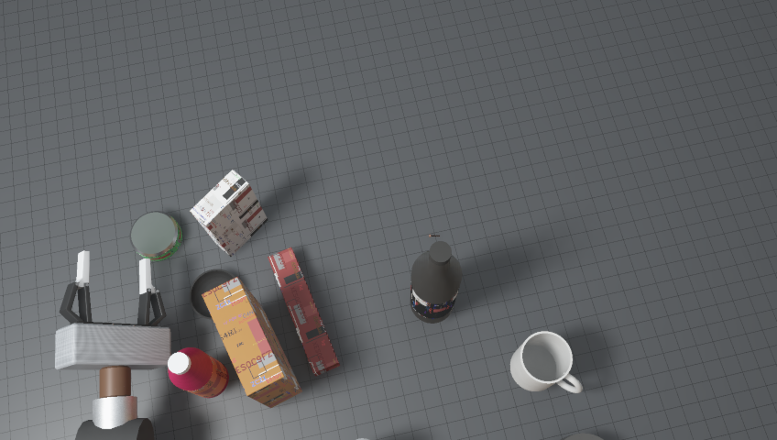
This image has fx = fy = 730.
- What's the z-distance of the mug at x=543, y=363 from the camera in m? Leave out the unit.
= 1.23
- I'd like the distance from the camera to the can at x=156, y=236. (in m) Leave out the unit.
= 1.28
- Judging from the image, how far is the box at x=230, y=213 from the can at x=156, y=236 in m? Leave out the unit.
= 0.19
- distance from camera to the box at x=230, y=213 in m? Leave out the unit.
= 1.17
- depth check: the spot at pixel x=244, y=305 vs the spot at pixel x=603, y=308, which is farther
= spot at pixel x=603, y=308
